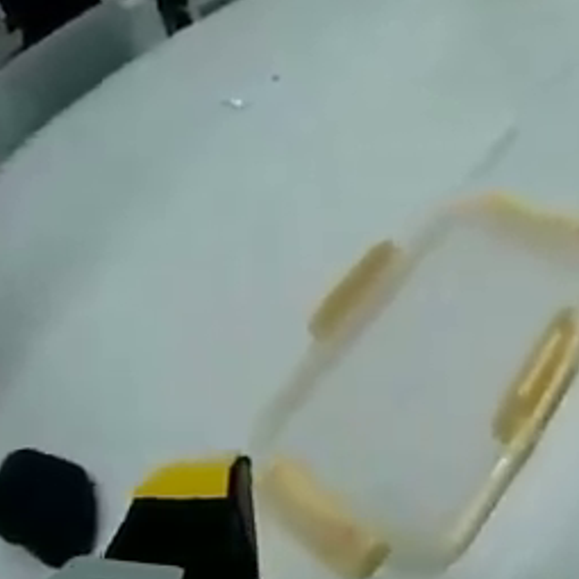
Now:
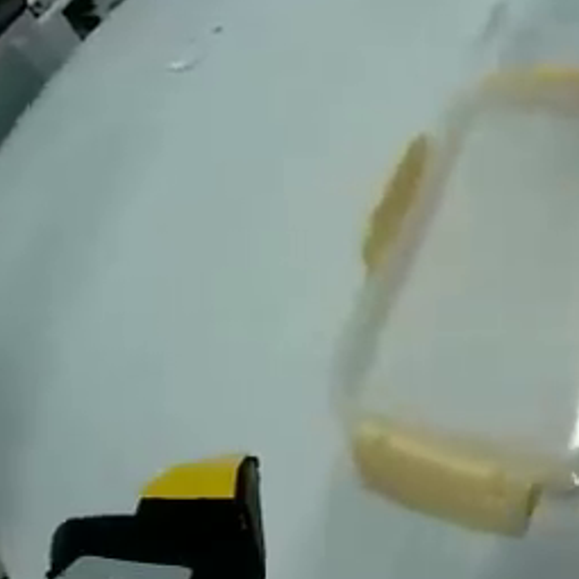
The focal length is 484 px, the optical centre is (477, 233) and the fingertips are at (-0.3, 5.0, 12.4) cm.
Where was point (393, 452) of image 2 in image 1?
[287, 491]
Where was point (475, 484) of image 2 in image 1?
[335, 531]
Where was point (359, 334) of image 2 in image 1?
[290, 395]
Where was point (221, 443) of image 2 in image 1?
[189, 446]
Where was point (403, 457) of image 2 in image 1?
[292, 496]
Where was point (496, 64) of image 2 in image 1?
[482, 187]
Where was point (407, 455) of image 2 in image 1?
[295, 495]
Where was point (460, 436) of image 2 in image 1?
[338, 490]
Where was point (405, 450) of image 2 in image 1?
[295, 491]
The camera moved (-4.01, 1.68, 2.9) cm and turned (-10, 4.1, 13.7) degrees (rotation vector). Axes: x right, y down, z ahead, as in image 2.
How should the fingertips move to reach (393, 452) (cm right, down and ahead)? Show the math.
Same point in image 1: (287, 491)
Lens distortion: too large to triangulate
Depth ≈ 15.2 cm
Right of the camera ≈ -2.9 cm
Down from the camera ≈ 7.5 cm
From the fingertips = (right, down, depth) - fingertips = (-2.9, 7.5, 15.2) - (-0.3, 5.0, 12.4) = (-2.6, 2.5, 2.8) cm
Between the fingers? no
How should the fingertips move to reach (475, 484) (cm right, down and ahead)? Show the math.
Same point in image 1: (335, 531)
Lens distortion: too large to triangulate
Depth ≈ 14.0 cm
Right of the camera ≈ -0.1 cm
Down from the camera ≈ 8.0 cm
From the fingertips = (right, down, depth) - fingertips = (-0.1, 8.0, 14.0) - (-0.3, 5.0, 12.4) = (0.2, 3.0, 1.6) cm
Between the fingers? no
